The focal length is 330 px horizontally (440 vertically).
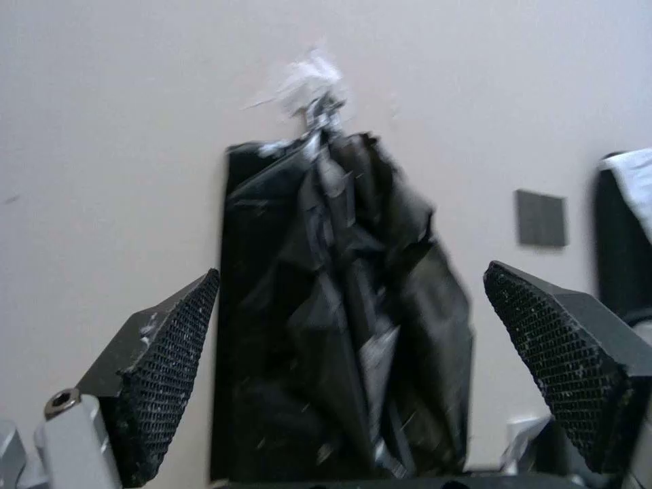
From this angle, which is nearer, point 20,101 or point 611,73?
point 20,101

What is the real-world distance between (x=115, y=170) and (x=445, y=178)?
53.5cm

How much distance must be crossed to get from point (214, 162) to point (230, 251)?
9.4 centimetres

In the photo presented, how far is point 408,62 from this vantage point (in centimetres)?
60.7

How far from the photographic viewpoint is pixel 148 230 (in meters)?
0.402

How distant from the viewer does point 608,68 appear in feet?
2.883

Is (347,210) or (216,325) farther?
(216,325)

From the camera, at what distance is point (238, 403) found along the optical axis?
0.414 metres

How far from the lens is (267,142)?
18.68 inches

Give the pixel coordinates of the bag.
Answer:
(340, 306)

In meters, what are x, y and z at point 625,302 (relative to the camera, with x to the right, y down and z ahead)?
(0.734, 0.101, 0.802)

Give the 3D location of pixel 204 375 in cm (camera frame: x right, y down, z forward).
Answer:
(-15.2, 12.1, 41.6)

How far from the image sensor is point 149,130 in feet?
1.353

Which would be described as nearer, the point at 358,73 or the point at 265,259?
the point at 265,259

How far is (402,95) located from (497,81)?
259mm

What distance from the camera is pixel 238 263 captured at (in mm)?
435

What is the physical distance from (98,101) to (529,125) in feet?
2.661

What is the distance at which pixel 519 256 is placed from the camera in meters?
0.708
